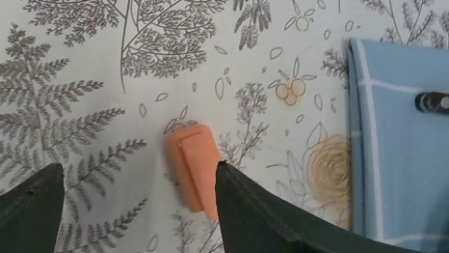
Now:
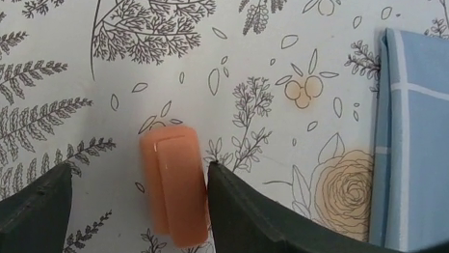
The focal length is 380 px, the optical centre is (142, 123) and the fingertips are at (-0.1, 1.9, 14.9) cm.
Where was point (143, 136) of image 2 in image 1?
[168, 135]
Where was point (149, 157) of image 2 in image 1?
[174, 152]
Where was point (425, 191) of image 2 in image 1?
[392, 164]
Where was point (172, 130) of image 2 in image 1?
[191, 130]
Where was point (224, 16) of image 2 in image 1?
[224, 36]
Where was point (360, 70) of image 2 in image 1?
[333, 72]
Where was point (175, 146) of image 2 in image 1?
[194, 142]
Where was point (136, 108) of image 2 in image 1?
[160, 114]
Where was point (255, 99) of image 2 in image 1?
[253, 101]
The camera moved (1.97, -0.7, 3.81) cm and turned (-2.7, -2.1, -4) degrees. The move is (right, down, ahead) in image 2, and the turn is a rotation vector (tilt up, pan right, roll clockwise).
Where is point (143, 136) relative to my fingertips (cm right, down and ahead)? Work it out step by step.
In image 1: (168, 135)
Lens distortion: small
With the camera's turn undone = (168, 135) rotated by (2.7, 2.1, 4) degrees = (182, 119)
Shift in x = 182 − 143 = 39 px
Pixels from centre = 182 − 142 = 40 px
Depth = (focal length × move right − pixels from centre × move ahead) ÷ shift = (380 × 1.97 − 40 × 3.81) ÷ 39 = (748.6 − 152.4) ÷ 39 = 596.2 ÷ 39 = 15.3 cm
Right of the camera = (x − centre x) × depth ÷ focal length = (143 − 142) × 15.3 ÷ 380 = 0.0 cm
Down from the camera = (y − centre y) × depth ÷ focal length = (136 − 123) × 15.3 ÷ 380 = 0.5 cm
From the fingertips = (right, down, depth) − fingertips = (0.0, 0.5, 15.3) − (-0.1, 1.9, 14.9) = (0.1, -1.4, 0.4) cm
Would closing now pinch that exact spot? maybe
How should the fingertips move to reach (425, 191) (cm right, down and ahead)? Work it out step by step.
In image 1: (392, 164)
Lens distortion: small
With the camera's turn undone = (392, 164) rotated by (2.7, 2.1, 4) degrees = (408, 165)
Shift in y = 165 − 191 = -26 px
Pixels from centre = 165 − 123 = 42 px
Depth = (focal length × move down − pixels from centre × move ahead) ÷ shift = (380 × (-0.7) − 42 × 3.81) ÷ (-26) = (-266 − 160.02) ÷ (-26) = -426.02 ÷ (-26) = 16.4 cm
Right of the camera ≈ 12.4 cm
Down from the camera ≈ 3.0 cm
From the fingertips = (right, down, depth) − fingertips = (12.4, 3.0, 16.4) − (-0.1, 1.9, 14.9) = (12.5, 1.1, 1.5) cm
Would closing now pinch that exact spot? no
